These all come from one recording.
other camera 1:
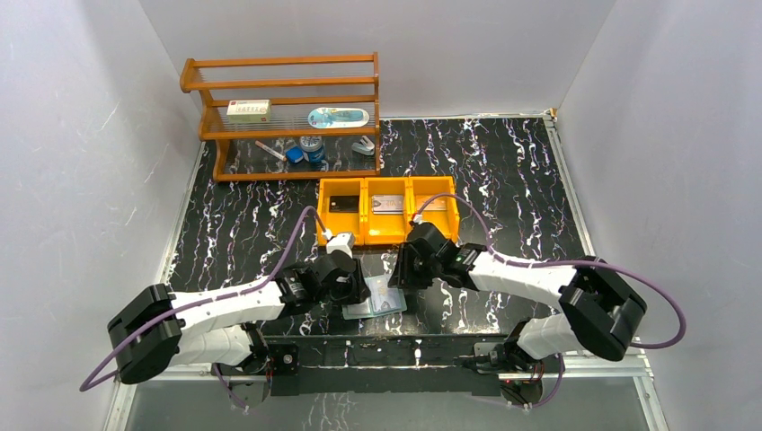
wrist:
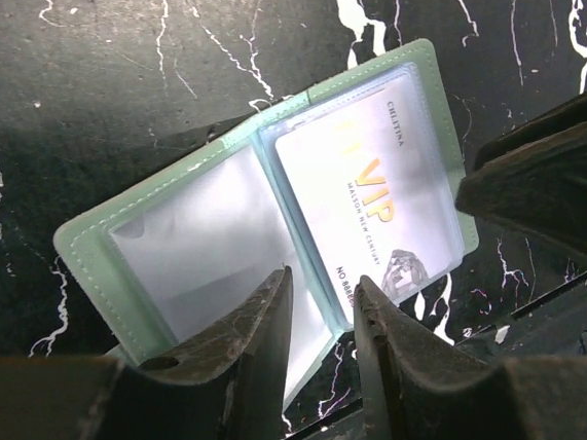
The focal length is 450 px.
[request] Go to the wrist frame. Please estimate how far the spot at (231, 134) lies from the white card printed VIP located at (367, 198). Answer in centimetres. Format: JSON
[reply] {"value_cm": 5.9}
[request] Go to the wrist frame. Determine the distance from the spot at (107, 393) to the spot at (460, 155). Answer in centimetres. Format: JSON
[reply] {"value_cm": 20.2}
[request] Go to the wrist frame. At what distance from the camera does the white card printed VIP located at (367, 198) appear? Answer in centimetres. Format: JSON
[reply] {"value_cm": 17.9}
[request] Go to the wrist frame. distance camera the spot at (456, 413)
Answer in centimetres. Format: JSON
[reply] {"value_cm": 4.3}
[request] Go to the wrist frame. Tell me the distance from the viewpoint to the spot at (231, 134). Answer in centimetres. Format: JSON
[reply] {"value_cm": 16.2}
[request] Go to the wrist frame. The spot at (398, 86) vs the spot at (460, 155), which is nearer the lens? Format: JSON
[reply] {"value": "spot at (398, 86)"}
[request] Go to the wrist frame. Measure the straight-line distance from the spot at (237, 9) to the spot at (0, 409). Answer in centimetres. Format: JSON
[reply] {"value_cm": 14.8}
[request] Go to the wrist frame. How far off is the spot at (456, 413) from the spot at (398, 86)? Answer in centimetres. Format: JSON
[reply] {"value_cm": 15.4}
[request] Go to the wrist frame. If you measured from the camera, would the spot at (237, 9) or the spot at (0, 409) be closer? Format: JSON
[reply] {"value": "spot at (0, 409)"}
